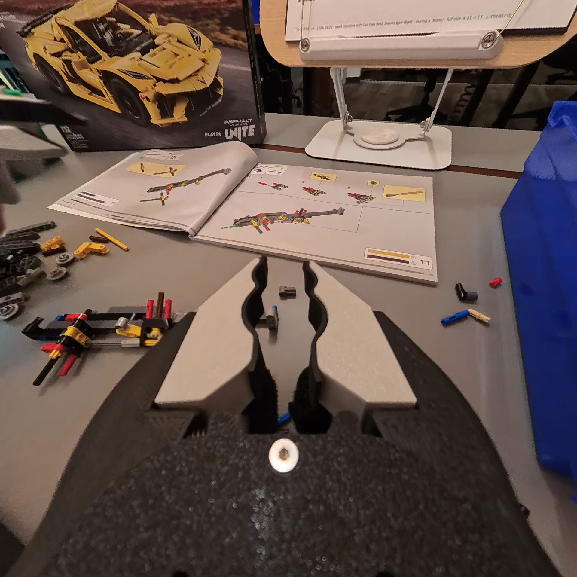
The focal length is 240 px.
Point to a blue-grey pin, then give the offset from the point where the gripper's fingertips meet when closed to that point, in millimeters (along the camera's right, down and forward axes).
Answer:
(272,317), offset (-12, 38, 41)

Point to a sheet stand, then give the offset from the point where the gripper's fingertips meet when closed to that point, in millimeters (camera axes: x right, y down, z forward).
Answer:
(381, 143), offset (154, -224, 247)

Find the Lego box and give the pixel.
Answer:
(140, 78)

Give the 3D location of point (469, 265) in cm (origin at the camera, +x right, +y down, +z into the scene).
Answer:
(17.8, -2.3, 23.8)

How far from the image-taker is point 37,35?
1.167ft

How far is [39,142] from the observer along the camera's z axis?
16.8 cm

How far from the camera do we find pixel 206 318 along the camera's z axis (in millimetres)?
91

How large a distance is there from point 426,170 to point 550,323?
28.1cm

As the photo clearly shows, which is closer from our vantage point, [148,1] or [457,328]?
[457,328]

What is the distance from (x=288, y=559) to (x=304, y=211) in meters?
0.30

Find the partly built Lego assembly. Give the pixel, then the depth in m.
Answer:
(93, 328), 0.212 m

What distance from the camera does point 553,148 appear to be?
0.660 feet

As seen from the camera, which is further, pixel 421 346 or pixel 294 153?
pixel 294 153

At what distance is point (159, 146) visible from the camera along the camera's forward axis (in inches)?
18.15

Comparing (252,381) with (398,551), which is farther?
(252,381)

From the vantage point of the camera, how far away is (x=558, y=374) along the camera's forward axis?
140mm

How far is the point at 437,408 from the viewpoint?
0.06m

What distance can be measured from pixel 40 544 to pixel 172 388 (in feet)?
0.10

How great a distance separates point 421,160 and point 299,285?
0.30 metres

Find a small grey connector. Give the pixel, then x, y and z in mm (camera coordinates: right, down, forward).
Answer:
(287,291), at (-1, 2, 226)

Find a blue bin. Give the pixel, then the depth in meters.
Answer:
(546, 281), 0.170 meters

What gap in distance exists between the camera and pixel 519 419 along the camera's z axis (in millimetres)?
155

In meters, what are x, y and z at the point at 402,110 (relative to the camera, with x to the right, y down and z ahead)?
(0.928, -1.449, 1.970)
